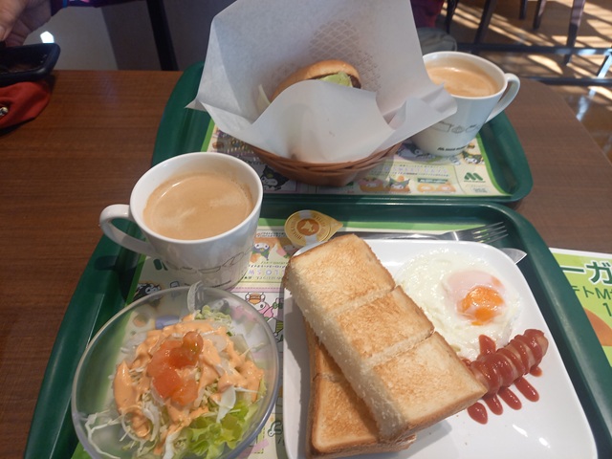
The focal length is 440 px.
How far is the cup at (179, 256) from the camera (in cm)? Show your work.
Opposite edges: (99, 220), (258, 220)
Physical span ≈ 12.4 cm
Span in pixels = 258 - 99 = 159 px
Depth = focal length × physical span / span in pixels = 440 × 12.4 / 159 = 34.3 cm
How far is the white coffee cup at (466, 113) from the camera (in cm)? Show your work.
Opposite edges: (412, 139), (519, 79)
Physical span ≈ 13.4 cm
Span in pixels = √((519 - 412)² + (139 - 79)²) = 123 px
Depth = focal length × physical span / span in pixels = 440 × 13.4 / 123 = 47.9 cm
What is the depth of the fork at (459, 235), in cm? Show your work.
Opposite edges: (335, 235), (506, 224)
Physical span ≈ 15.0 cm
Span in pixels = √((506 - 335)² + (235 - 224)²) = 171 px
Depth = focal length × physical span / span in pixels = 440 × 15.0 / 171 = 38.6 cm
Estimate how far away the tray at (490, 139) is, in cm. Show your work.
Opposite edges: (162, 116), (532, 178)
Physical span ≈ 41.8 cm
Span in pixels = √((532 - 162)² + (178 - 116)²) = 375 px
Depth = focal length × physical span / span in pixels = 440 × 41.8 / 375 = 49.0 cm
